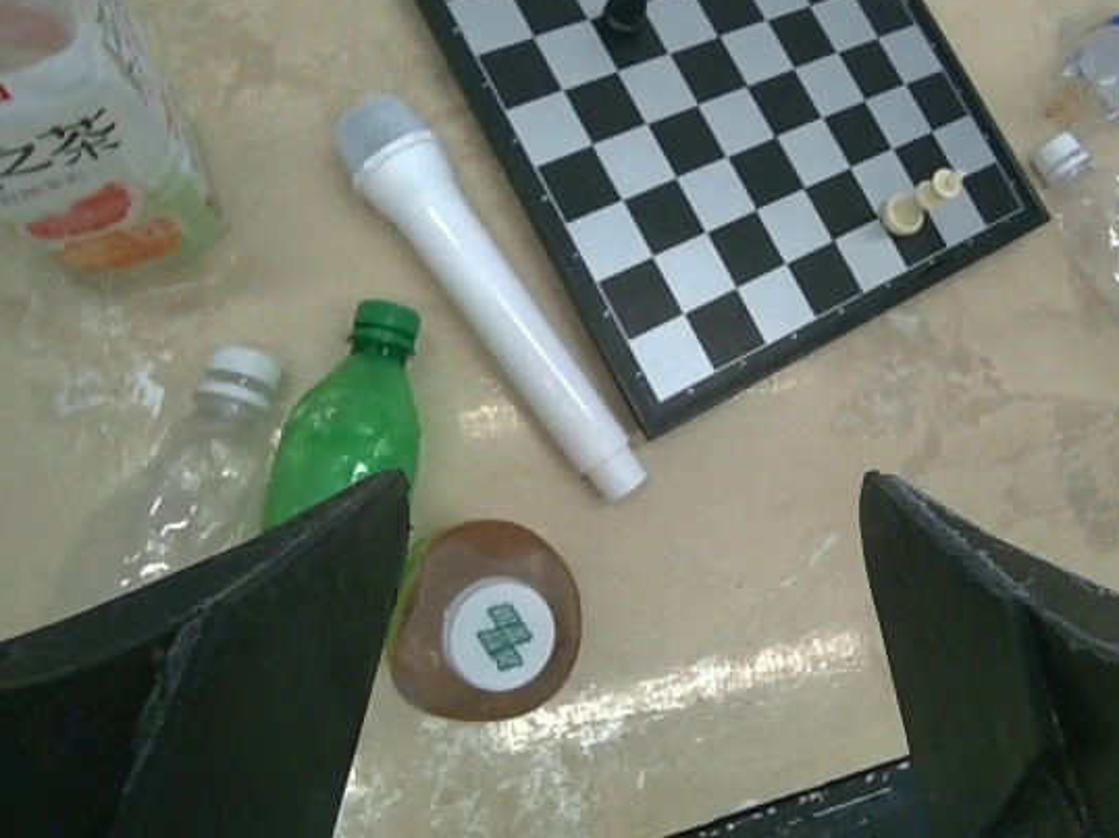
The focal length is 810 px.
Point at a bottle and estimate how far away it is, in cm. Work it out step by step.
Position in the image: (352, 431)
Edges: (290, 413), (417, 413)
Apparent size = 417 - 290 = 127 px
Real size ≈ 5.3 cm
Distance from the camera = focal length × real size / apparent size = 810 × 5.3 / 127 = 33.8 cm
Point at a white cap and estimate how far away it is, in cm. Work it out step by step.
Position in the image: (500, 631)
Edges: (499, 579), (499, 691)
Apparent size = 691 - 579 = 112 px
Real size ≈ 3.0 cm
Distance from the camera = focal length × real size / apparent size = 810 × 3.0 / 112 = 21.7 cm
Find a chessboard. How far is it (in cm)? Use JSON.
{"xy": [701, 161], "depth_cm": 46.4}
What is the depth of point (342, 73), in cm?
43.5
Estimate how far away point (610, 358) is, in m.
0.421
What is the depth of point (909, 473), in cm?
48.1
